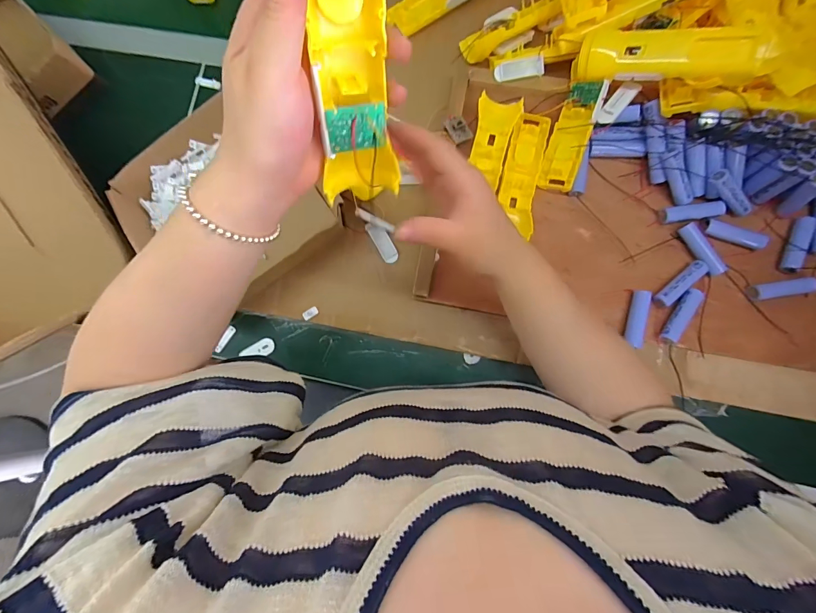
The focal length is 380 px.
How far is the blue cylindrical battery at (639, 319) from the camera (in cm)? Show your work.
Opposite edges: (643, 290), (632, 346)
Actual span ≈ 6.5 cm
Span in the image = √((643 − 632)² + (346 − 290)²) = 57 px
Depth = focal length × actual span ÷ span in the image = 380 × 6.5 ÷ 57 = 43.3 cm
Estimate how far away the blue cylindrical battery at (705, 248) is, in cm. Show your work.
Opposite edges: (684, 225), (719, 275)
Actual span ≈ 7.0 cm
Span in the image = √((719 − 684)² + (275 − 225)²) = 61 px
Depth = focal length × actual span ÷ span in the image = 380 × 7.0 ÷ 61 = 43.6 cm
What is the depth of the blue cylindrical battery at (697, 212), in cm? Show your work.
Opposite edges: (661, 216), (726, 207)
Actual span ≈ 7.6 cm
Span in the image = √((726 − 661)² + (216 − 207)²) = 66 px
Depth = focal length × actual span ÷ span in the image = 380 × 7.6 ÷ 66 = 43.8 cm
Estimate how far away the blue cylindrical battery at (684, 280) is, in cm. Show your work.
Opposite edges: (658, 303), (704, 262)
Actual span ≈ 7.0 cm
Span in the image = √((704 − 658)² + (303 − 262)²) = 62 px
Depth = focal length × actual span ÷ span in the image = 380 × 7.0 ÷ 62 = 42.9 cm
